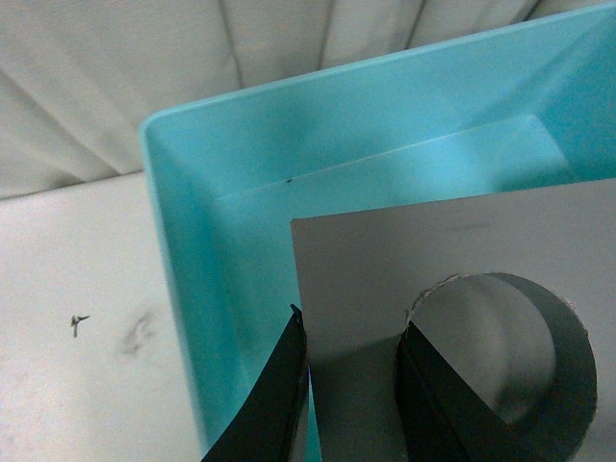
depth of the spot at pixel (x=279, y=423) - 6 cm
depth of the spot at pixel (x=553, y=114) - 32 cm
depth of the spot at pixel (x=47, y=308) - 28 cm
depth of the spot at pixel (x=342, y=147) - 29 cm
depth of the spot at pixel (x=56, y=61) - 18 cm
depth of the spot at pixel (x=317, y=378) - 9 cm
